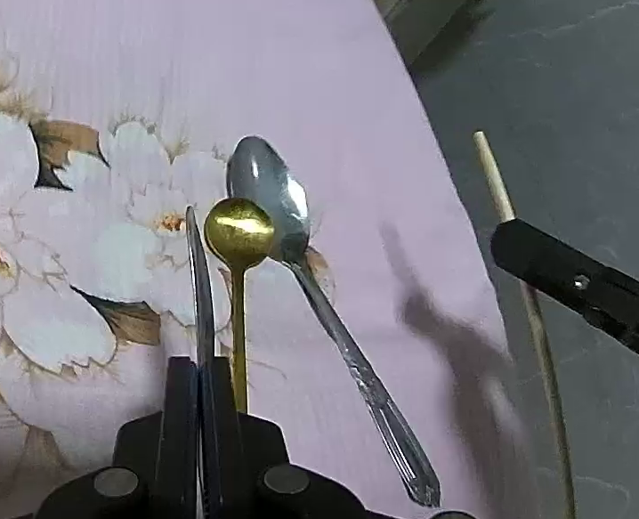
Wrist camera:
> What's the depth to the silver spoon near 294,236 (millimeters)? Tell me briefly.
In camera coordinates, the silver spoon near 294,236 has a depth of 235mm.
> Give the pixel coordinates of a thin silver utensil.
200,289
> Is distance camera to the surface at 577,146 smaller than 2000mm? True or false?
True
